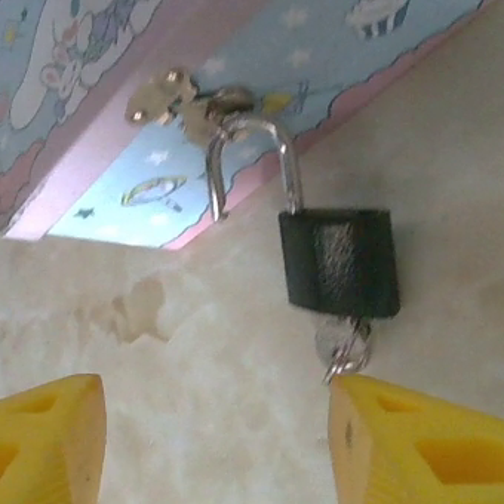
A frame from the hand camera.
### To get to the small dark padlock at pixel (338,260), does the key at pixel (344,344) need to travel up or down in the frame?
up

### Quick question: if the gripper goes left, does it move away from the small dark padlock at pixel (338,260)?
yes

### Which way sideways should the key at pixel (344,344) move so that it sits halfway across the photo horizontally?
left

